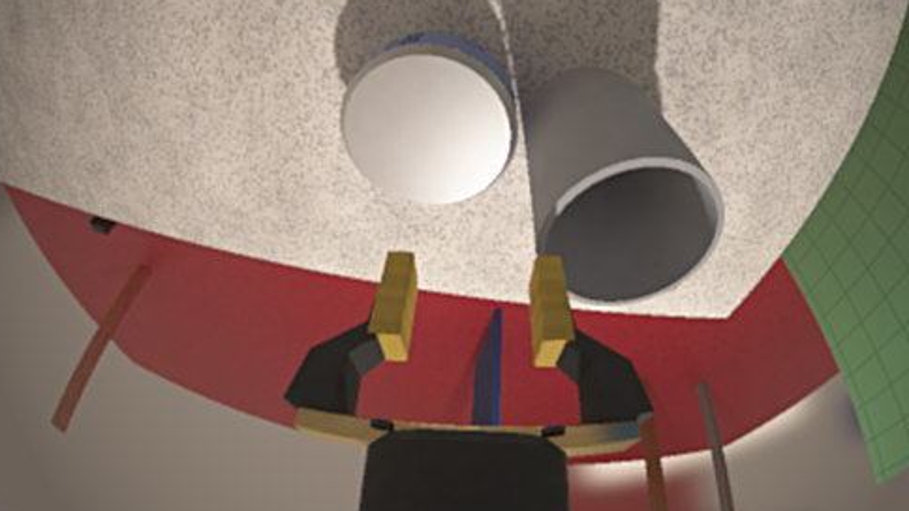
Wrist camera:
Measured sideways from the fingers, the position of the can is two centimetres left.
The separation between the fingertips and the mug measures ten centimetres.
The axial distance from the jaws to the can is seven centimetres.
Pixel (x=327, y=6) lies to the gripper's left.
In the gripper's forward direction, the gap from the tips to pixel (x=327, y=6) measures ten centimetres.
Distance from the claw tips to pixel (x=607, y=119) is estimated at seven centimetres.
